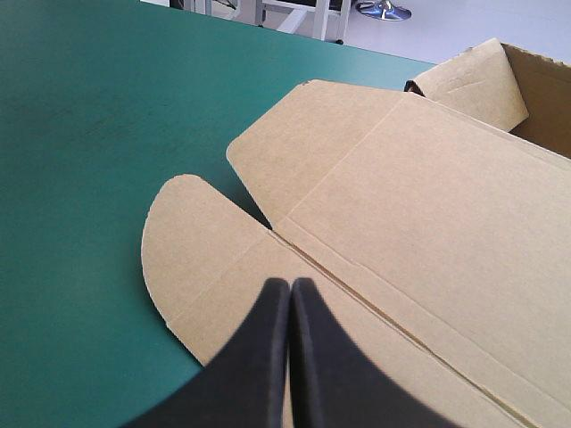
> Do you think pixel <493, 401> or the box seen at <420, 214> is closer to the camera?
pixel <493, 401>
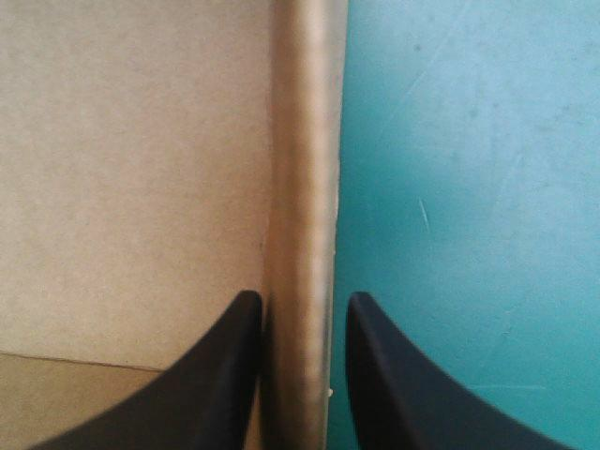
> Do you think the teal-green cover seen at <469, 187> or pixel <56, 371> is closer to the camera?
teal-green cover seen at <469, 187>
